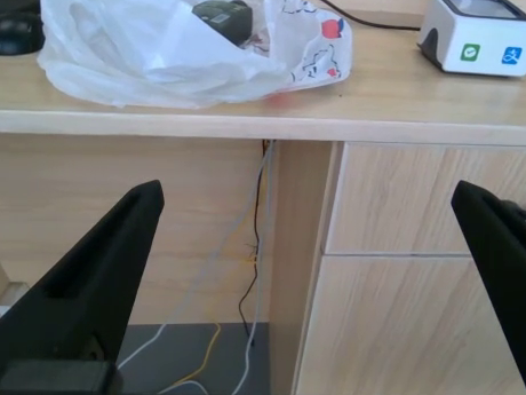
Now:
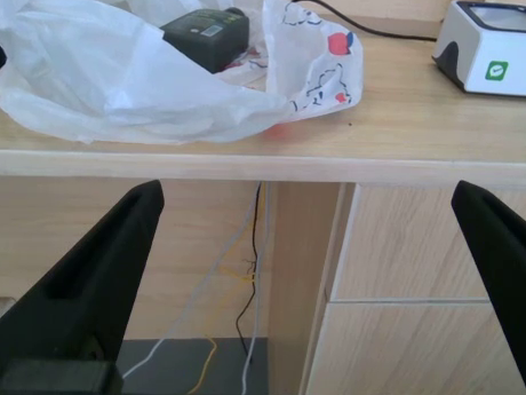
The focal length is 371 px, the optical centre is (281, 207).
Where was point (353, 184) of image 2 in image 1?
[343, 143]
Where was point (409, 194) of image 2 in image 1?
[392, 154]
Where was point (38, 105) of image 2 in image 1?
[80, 75]
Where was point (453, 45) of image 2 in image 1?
[434, 31]
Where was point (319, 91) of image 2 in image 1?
[313, 66]
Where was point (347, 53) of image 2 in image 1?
[338, 36]
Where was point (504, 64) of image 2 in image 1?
[477, 46]
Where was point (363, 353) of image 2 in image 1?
[356, 310]
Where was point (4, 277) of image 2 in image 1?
[18, 262]
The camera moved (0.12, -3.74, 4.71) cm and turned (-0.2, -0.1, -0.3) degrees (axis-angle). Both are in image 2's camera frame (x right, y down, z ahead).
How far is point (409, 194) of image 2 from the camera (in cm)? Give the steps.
Match in image 1: (392, 154)
Lens distortion: small
Without the rotation = (392, 154) rotated by (0.2, 0.1, 0.3) degrees = (393, 153)
Disparity in y = 153 − 194 = -41 px
Pixels from centre = 153 − 207 = -54 px
Depth = (focal length × move down − pixels from centre × move ahead) ÷ disparity = (371 × (-3.74) − (-54) × 4.71) ÷ (-41) = (-1387.54 − (-254.34)) ÷ (-41) = -1133.2 ÷ (-41) = 27.6 cm
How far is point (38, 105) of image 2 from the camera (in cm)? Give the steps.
Match in image 1: (80, 75)
Lens distortion: small
Without the rotation = (80, 75) rotated by (0.2, 0.1, 0.3) degrees = (81, 73)
Disparity in x = 81 − 38 = 43 px
Pixels from centre = 81 − 281 = -200 px
Depth = (focal length × move right − pixels from centre × move ahead) ÷ disparity = (371 × 0.12 − (-200) × 4.71) ÷ 43 = (44.52 − (-942)) ÷ 43 = 986.52 ÷ 43 = 22.9 cm
